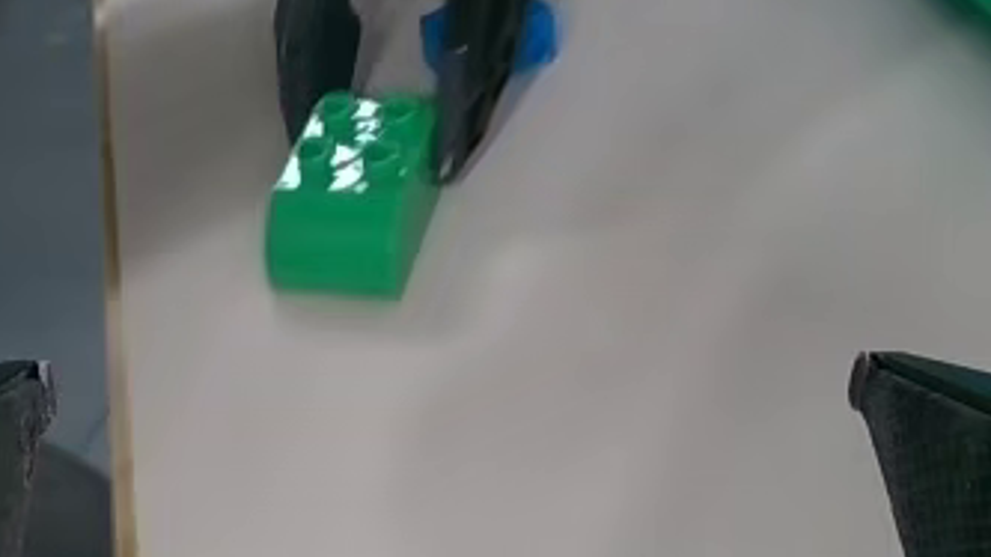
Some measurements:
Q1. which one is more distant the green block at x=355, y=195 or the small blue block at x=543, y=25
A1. small blue block

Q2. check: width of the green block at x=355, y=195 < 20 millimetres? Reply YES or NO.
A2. NO

